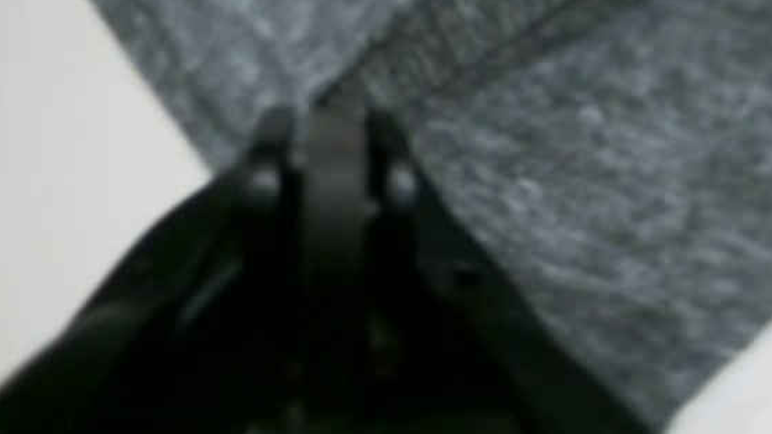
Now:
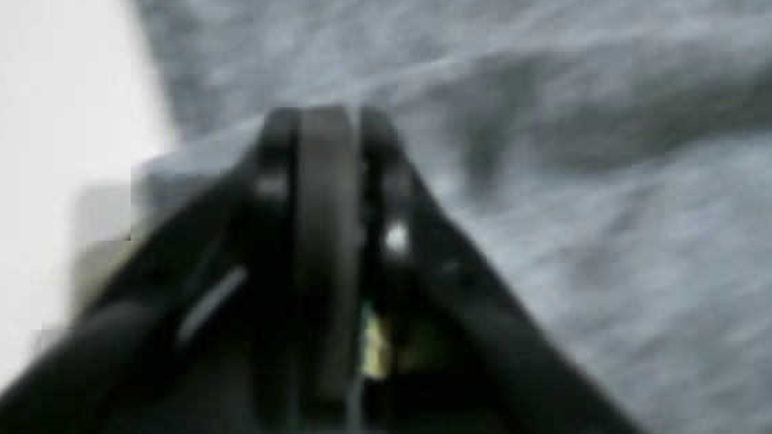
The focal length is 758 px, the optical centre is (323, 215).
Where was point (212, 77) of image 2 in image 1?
out of view
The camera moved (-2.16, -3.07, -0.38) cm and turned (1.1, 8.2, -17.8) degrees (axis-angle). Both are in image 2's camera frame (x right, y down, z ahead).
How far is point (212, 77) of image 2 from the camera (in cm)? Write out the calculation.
In image 1: out of view, so can't triangulate
Depth by eye ≈ 16.9 cm
